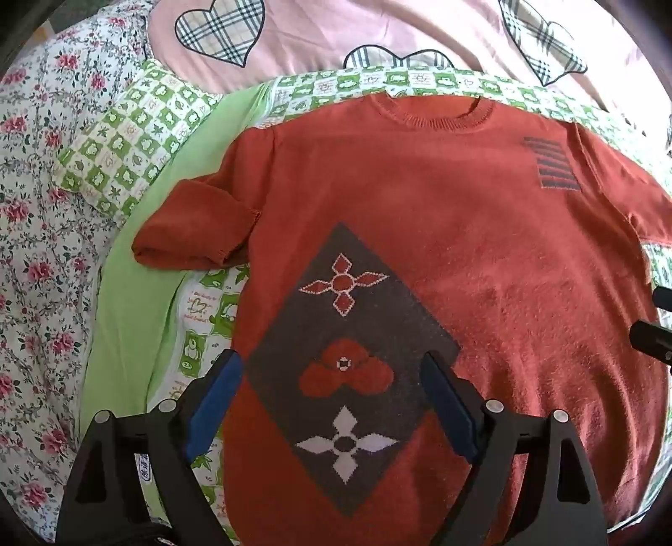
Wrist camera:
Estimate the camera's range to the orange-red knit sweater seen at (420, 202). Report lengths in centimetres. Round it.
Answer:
Estimated at 23 cm.
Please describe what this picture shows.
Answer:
A robotic gripper is positioned above an orange-red sweater with a dark diamond design, which lies on patterned bedding beside floral and heart-decorated fabrics.
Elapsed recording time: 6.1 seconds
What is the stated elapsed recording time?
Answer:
6.1 seconds
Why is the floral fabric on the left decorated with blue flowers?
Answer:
The flowers on that fabric are pinkish red, not blue.
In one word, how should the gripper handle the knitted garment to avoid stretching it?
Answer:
Gently
